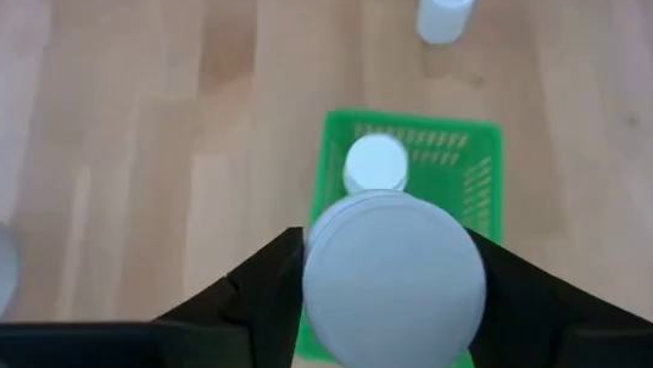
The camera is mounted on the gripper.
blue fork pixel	Not in the image
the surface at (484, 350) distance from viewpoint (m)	0.087
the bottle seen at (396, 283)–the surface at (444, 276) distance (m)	0.009
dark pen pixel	No dark pen in view
